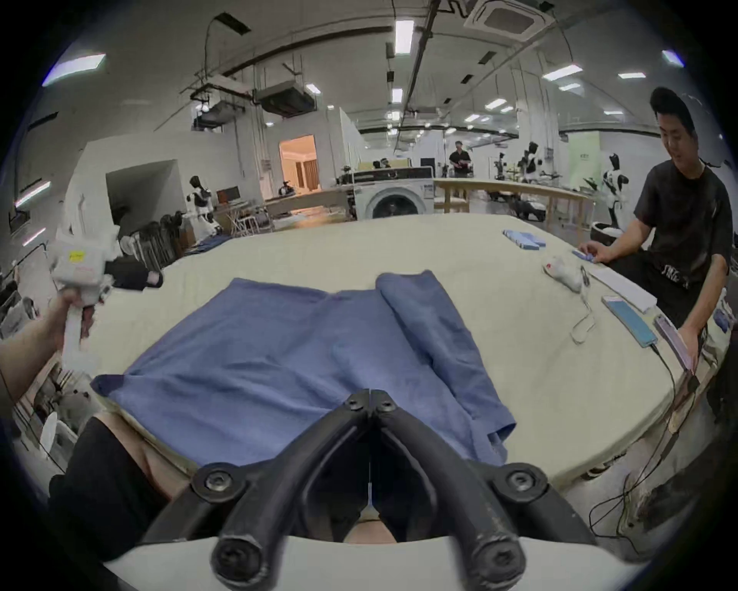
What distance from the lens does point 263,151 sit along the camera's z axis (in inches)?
198.11

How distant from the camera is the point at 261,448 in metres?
0.166

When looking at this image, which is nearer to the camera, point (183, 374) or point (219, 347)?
point (183, 374)

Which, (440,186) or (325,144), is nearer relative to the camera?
(440,186)

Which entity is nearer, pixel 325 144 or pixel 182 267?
pixel 182 267

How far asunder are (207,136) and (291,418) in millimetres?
6846

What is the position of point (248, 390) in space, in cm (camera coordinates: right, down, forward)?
(-14.7, 11.5, 22.6)

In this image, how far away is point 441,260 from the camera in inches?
20.73

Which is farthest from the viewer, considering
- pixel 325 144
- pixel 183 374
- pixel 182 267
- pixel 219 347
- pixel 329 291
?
pixel 325 144

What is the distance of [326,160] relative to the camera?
545.4 cm

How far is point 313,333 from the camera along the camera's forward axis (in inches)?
12.33

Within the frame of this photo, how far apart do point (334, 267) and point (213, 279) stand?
1.385ft

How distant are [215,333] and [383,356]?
30.5 cm

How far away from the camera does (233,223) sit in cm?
404.0

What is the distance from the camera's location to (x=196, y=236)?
12.586 ft

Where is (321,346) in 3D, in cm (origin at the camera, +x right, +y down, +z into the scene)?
(-6.4, 6.9, 28.7)

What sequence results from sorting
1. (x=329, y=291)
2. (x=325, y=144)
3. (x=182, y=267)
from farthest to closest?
1. (x=325, y=144)
2. (x=182, y=267)
3. (x=329, y=291)

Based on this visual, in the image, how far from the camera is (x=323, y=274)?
0.522 m

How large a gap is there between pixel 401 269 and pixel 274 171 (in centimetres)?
691.9

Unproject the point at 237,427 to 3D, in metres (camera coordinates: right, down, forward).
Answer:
(-0.145, 0.145, 0.184)

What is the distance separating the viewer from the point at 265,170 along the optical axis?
5.283m

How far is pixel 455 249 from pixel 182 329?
72.0 centimetres

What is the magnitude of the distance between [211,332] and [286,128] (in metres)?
7.091
